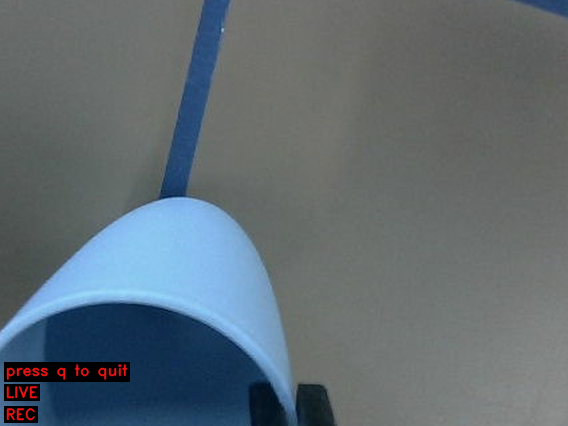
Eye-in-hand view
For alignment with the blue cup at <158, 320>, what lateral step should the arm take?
Left: 4.4 cm.
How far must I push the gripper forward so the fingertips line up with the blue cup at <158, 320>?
8.1 cm.
